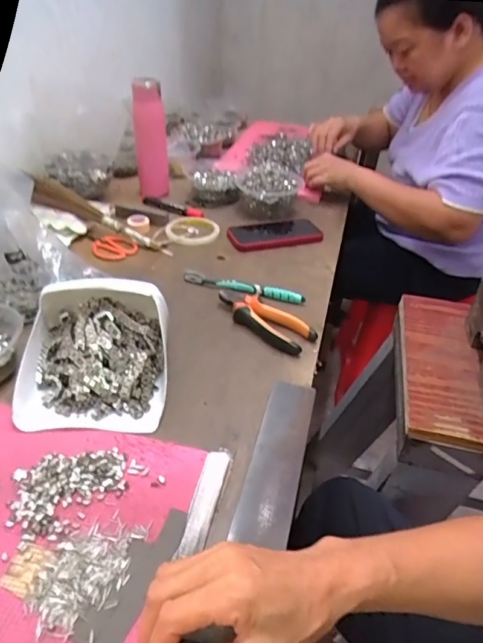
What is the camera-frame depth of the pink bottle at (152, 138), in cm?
93.2
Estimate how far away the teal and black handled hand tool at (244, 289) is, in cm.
69.6
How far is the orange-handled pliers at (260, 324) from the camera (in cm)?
62.7
